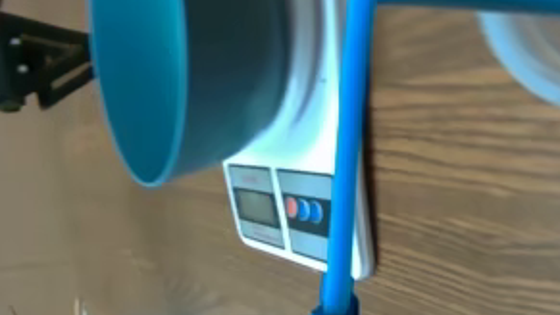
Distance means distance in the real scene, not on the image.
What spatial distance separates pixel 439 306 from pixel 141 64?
0.815ft

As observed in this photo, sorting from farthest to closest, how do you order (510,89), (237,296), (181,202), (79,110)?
(79,110) > (181,202) > (237,296) > (510,89)

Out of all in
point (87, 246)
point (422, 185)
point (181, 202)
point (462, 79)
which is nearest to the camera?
point (462, 79)

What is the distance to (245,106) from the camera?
31.1 centimetres

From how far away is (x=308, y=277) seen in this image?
415 millimetres

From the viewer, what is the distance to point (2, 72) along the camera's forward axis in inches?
20.41

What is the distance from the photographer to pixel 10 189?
43.05 inches

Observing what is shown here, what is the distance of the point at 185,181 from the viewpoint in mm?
603

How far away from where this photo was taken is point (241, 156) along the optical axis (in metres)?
0.43

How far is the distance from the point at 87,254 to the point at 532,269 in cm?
90.4

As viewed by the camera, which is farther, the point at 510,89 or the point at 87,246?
the point at 87,246

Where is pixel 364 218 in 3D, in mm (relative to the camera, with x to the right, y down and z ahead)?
(47, 33, 339)

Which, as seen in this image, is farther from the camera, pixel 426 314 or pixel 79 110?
pixel 79 110

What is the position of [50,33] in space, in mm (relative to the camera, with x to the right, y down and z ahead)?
(-184, -99, 537)

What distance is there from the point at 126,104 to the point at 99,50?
3.8 cm

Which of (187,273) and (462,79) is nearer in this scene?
(462,79)

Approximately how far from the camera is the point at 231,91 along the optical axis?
0.30 m

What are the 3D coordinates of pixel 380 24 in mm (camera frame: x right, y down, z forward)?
(52, -68, 325)

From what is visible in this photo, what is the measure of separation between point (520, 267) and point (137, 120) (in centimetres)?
25.8

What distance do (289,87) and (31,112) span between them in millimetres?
892

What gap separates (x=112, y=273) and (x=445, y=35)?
2.417ft

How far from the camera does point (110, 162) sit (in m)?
0.85

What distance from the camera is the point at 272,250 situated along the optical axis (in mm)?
426
